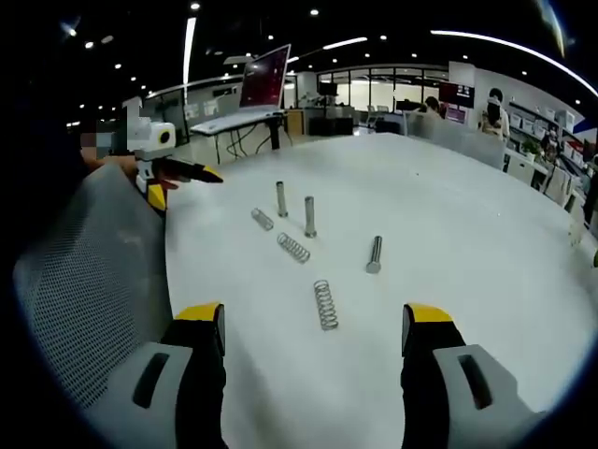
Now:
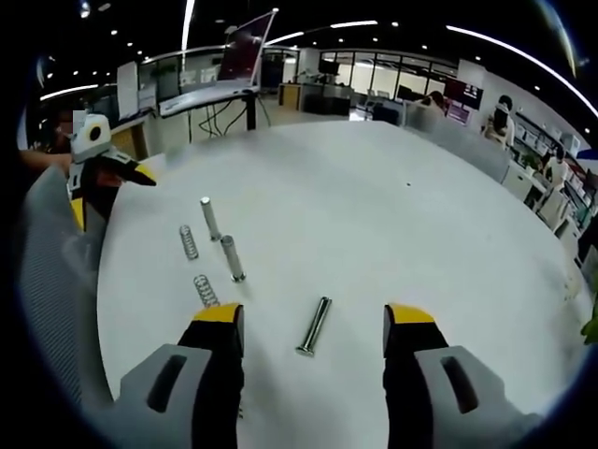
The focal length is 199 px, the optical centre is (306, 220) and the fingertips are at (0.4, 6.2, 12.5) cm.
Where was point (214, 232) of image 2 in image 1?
[283, 210]
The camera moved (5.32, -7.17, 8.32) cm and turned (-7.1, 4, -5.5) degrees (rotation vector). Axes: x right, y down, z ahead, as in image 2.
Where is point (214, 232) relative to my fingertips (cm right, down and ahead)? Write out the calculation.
Same point in image 1: (283, 210)
Lens distortion: too large to triangulate
Depth by eye: about 22.3 cm
Right of the camera: about -11.2 cm
Down from the camera: about 1.4 cm
Offset = (right, down, depth) - fingertips = (-11.2, 1.4, 22.3) - (0.4, 6.2, 12.5) = (-11.6, -4.8, 9.8) cm
Would closing now pinch that exact spot? no
